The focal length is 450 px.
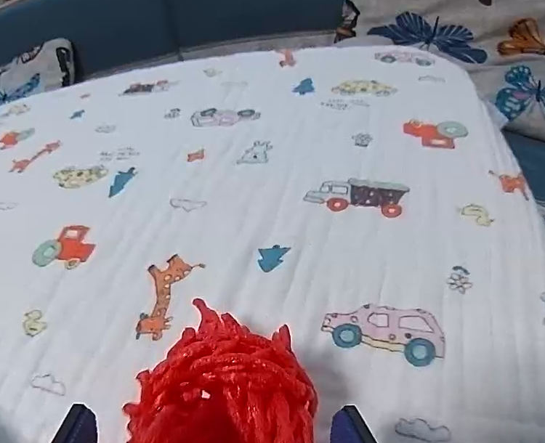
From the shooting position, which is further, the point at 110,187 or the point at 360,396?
the point at 110,187

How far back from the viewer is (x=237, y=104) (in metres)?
0.347

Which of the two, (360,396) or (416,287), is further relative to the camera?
(416,287)

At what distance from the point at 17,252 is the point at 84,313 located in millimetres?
88

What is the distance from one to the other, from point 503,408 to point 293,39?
1.088 m

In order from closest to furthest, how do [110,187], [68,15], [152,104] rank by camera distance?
[110,187] → [152,104] → [68,15]

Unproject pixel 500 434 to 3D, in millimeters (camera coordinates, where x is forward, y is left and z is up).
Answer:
(137, -88, -73)

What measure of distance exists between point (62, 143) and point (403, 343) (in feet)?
1.037

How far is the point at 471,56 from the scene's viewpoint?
33.26 inches

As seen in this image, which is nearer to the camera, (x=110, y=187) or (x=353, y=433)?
(x=353, y=433)

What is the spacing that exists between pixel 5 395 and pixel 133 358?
70mm

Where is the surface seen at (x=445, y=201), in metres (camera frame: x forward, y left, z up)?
(0.236, -0.095, 0.014)

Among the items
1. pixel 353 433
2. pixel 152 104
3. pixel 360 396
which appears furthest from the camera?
pixel 152 104

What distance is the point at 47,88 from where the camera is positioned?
3.598ft

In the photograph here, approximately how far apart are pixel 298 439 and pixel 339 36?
101.6cm

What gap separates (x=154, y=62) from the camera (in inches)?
46.39

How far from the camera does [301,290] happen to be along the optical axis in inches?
7.96

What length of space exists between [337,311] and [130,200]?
0.497ft

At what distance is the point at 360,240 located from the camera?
0.221 metres

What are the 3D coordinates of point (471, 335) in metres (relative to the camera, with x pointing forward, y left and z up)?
(0.172, -0.085, -0.044)

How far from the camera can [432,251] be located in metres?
0.209

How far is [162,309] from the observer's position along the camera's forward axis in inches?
8.02

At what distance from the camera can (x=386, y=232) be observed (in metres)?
0.223
